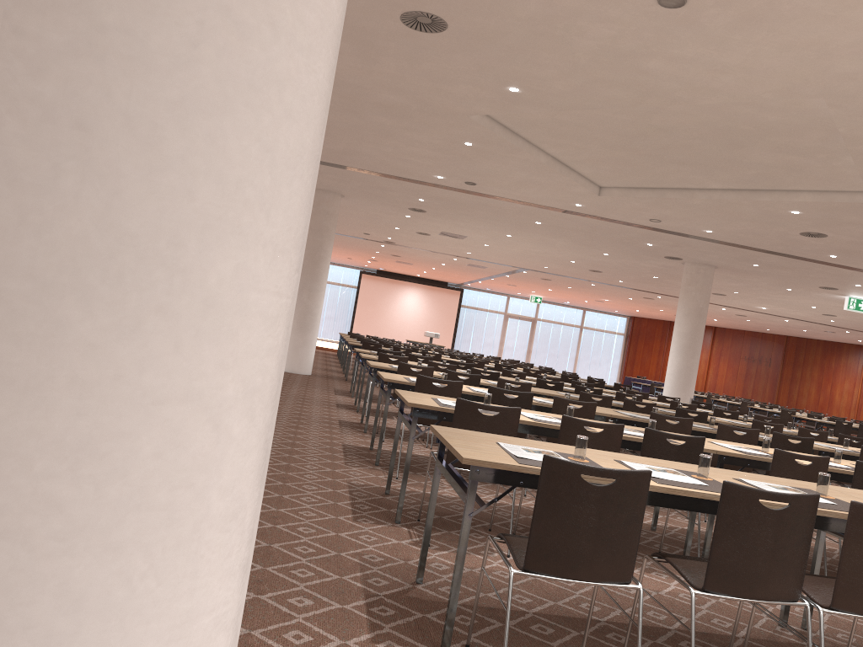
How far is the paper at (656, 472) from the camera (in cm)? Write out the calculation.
Opposite edges: (616, 461), (706, 484)
True size ≈ 45.1 cm
Size in pixels = √((706 - 616)² + (484 - 461)²) = 93 px
Focal length ≈ 750 px
Depth = focal length × true size / size in pixels = 750 × 45.1 / 93 = 363.7 cm
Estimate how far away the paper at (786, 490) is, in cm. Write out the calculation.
Opposite edges: (737, 479), (830, 500)
True size ≈ 47.2 cm
Size in pixels = √((830 - 737)² + (500 - 479)²) = 95 px
Depth = focal length × true size / size in pixels = 750 × 47.2 / 95 = 372.6 cm
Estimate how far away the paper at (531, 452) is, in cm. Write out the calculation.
Opposite edges: (501, 447), (566, 458)
True size ≈ 30.9 cm
Size in pixels = √((566 - 501)² + (458 - 447)²) = 66 px
Depth = focal length × true size / size in pixels = 750 × 30.9 / 66 = 351.1 cm
